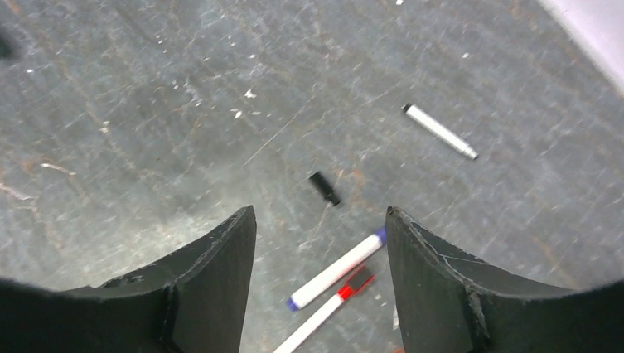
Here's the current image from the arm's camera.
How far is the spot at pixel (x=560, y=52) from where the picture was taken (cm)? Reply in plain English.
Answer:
Looking through the camera, the spot at pixel (x=560, y=52) is about 37.9 cm away.
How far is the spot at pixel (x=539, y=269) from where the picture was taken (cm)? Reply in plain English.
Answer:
Looking through the camera, the spot at pixel (x=539, y=269) is about 30.5 cm away.
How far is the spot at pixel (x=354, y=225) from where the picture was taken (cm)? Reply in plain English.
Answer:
Looking through the camera, the spot at pixel (x=354, y=225) is about 31.9 cm away.
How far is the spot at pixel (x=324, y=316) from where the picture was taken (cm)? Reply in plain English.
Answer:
Looking through the camera, the spot at pixel (x=324, y=316) is about 28.7 cm away.
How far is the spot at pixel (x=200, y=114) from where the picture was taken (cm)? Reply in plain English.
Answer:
Looking through the camera, the spot at pixel (x=200, y=114) is about 35.5 cm away.
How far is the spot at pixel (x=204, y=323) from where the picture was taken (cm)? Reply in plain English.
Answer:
Looking through the camera, the spot at pixel (x=204, y=323) is about 8.8 cm away.
